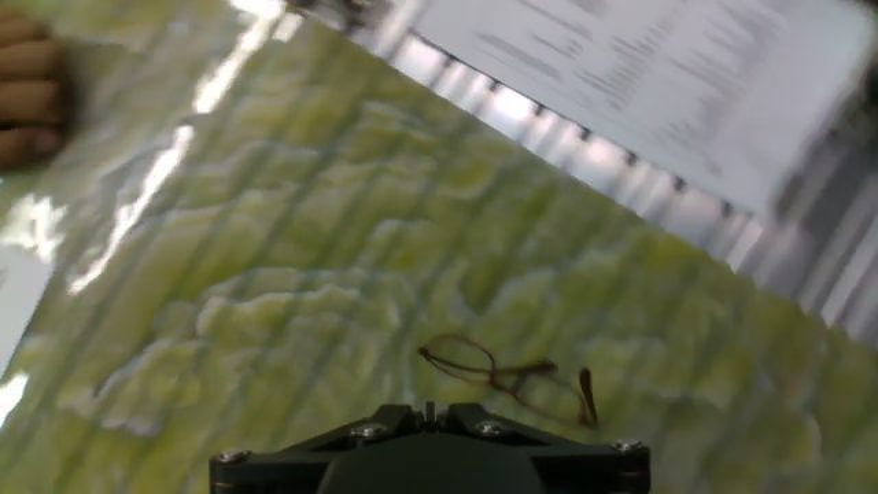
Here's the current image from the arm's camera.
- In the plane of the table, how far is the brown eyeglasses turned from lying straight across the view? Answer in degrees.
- 14°.
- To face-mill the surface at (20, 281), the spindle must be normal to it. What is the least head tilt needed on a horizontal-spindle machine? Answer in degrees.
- 89°.
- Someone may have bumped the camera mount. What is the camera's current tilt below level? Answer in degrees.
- 86°.
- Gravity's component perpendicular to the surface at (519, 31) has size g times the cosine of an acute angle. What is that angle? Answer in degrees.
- 2°.
